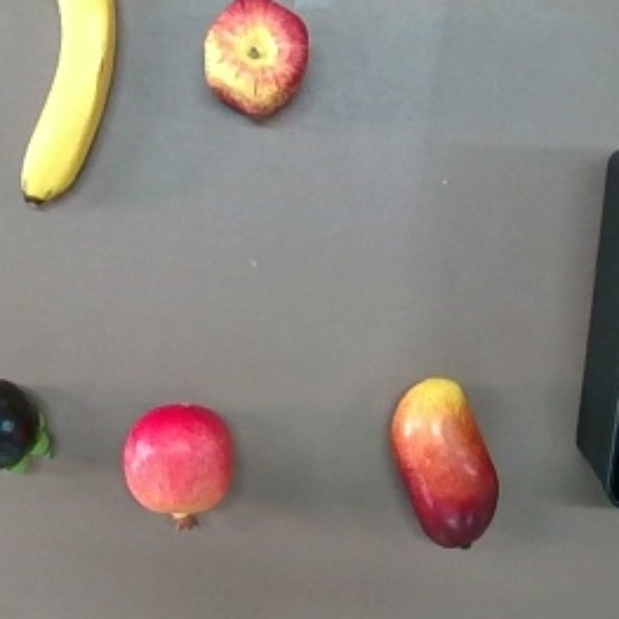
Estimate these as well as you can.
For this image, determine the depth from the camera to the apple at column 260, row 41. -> 57.3 cm
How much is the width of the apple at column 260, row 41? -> 6.7 cm
